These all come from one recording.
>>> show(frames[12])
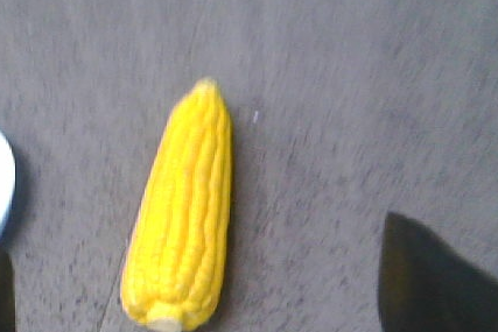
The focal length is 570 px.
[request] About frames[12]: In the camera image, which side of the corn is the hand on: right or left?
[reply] right
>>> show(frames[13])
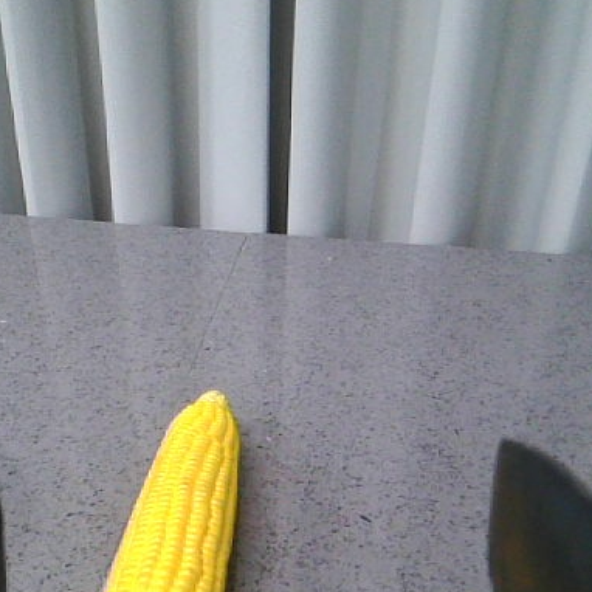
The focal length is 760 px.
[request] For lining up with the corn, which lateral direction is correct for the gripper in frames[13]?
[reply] left
